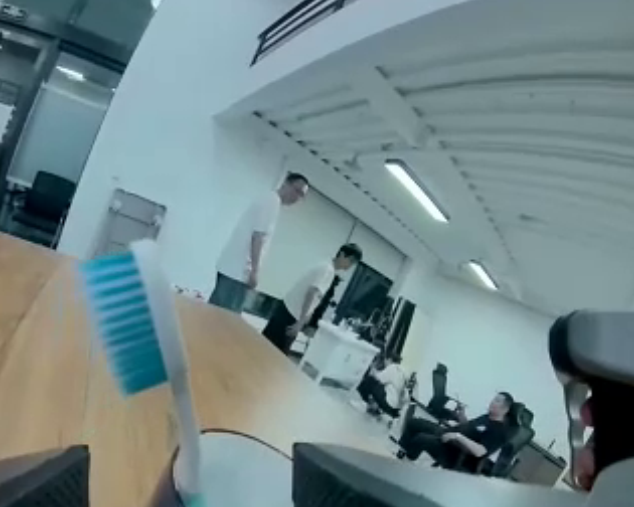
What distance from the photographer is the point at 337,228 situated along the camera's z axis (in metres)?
5.478

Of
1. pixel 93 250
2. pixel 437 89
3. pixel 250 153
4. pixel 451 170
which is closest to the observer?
pixel 437 89

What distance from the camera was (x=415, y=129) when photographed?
2.775 m

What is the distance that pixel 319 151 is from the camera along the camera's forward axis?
4.462 meters

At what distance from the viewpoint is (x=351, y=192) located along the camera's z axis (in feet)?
17.005

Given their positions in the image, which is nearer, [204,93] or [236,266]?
[236,266]

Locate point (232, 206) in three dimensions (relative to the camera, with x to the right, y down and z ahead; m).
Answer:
(-1.057, -0.636, 3.904)

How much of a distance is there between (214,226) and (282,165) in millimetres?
1299

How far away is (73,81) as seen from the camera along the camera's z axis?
2.709 metres

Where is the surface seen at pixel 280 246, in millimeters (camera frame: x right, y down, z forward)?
(-544, -114, 4805)

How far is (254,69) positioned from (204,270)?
244.4 cm

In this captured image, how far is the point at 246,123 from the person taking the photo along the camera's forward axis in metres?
3.863

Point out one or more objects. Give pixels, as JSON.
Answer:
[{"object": "white toothbrush", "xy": [145, 330]}]

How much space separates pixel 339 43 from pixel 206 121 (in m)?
2.155

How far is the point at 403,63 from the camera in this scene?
2.263 meters

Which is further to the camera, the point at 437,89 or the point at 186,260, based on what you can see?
the point at 186,260

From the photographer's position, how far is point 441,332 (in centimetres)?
663.3

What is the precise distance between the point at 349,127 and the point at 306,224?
188.9 cm
